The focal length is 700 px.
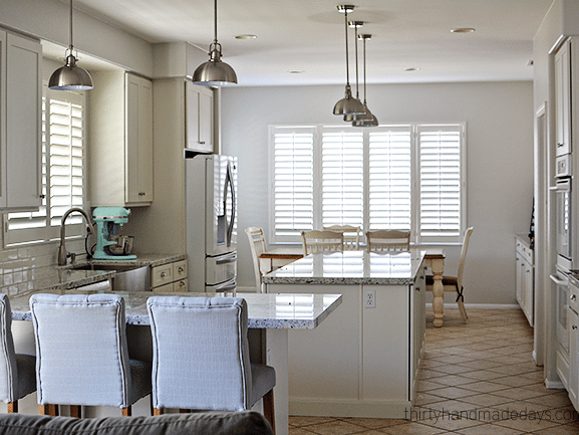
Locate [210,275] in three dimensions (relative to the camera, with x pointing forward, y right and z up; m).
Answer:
(6.11, -0.69, -0.51)

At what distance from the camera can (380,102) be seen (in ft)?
27.8

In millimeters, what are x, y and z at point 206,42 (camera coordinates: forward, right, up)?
(6089, -724, 1517)

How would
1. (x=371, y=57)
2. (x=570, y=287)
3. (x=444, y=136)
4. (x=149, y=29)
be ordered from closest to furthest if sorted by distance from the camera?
(x=570, y=287) → (x=149, y=29) → (x=371, y=57) → (x=444, y=136)

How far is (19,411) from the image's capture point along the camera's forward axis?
2881mm

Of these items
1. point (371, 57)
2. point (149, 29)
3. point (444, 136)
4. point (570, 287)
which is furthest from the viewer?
point (444, 136)

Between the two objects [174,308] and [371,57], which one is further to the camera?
[371,57]

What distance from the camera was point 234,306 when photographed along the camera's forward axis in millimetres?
2367

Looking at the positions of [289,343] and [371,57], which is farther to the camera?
[371,57]

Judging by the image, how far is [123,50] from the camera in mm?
5520

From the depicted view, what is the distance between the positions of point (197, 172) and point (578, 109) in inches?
123

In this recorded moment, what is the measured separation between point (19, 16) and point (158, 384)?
2.63 metres

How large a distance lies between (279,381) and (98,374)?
2.55 ft

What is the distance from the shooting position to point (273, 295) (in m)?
3.13

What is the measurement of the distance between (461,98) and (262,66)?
257 cm

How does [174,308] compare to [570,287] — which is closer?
[174,308]

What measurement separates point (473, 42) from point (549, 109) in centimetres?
143

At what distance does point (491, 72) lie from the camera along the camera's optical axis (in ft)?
25.2

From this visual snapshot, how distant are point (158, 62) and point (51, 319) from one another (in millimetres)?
4000

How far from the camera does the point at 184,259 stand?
19.8 ft

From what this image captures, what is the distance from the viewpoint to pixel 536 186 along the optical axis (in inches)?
214

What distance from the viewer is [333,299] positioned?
294 centimetres

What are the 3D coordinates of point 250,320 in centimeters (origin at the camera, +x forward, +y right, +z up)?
(253, -14, -37)
